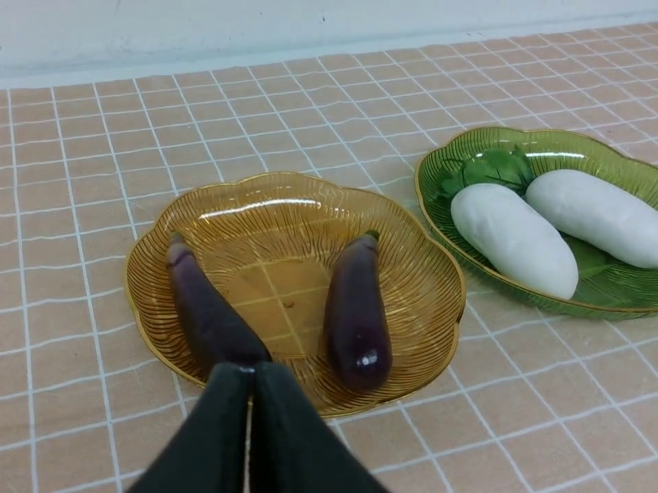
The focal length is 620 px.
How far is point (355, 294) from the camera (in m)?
0.43
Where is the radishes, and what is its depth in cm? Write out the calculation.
Pixel: (513, 239)
Opposite edges: (460, 191), (574, 292)
Span in the image = √((574 − 460)² + (292 − 191)²) = 152 px
Actual span ≈ 12.5 cm
Depth = focal length × actual span / span in the image = 620 × 12.5 / 152 = 51.0 cm
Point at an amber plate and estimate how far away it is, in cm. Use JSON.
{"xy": [277, 199], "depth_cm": 52.4}
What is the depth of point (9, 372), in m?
0.43
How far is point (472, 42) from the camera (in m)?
0.82
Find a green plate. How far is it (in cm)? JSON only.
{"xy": [619, 157], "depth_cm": 59.1}
